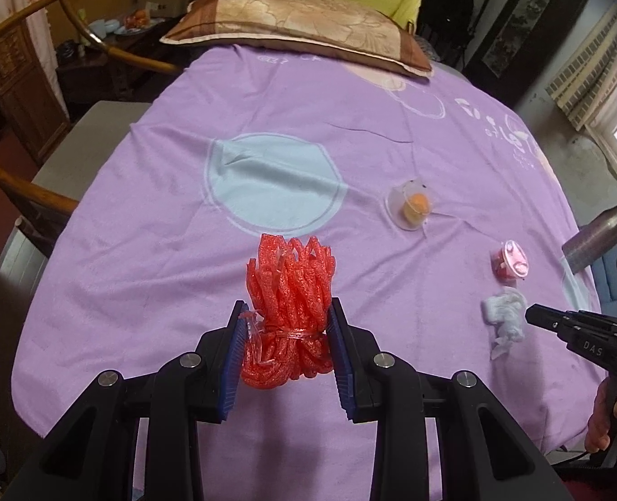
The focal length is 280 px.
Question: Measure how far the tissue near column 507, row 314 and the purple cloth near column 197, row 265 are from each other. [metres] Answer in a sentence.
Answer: The distance separating the tissue near column 507, row 314 and the purple cloth near column 197, row 265 is roughly 0.341 metres.

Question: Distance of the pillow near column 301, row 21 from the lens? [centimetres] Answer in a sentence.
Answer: Looking through the camera, the pillow near column 301, row 21 is about 42.0 centimetres away.

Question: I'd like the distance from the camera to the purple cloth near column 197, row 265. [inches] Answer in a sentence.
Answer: From the viewpoint of this photo, the purple cloth near column 197, row 265 is 8.9 inches away.

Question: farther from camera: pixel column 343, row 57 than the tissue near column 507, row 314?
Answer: Yes

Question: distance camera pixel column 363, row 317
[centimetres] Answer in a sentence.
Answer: The distance from the camera to pixel column 363, row 317 is 24.4 centimetres.

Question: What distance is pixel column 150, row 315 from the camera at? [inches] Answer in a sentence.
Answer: Pixel column 150, row 315 appears at a camera distance of 7.7 inches.

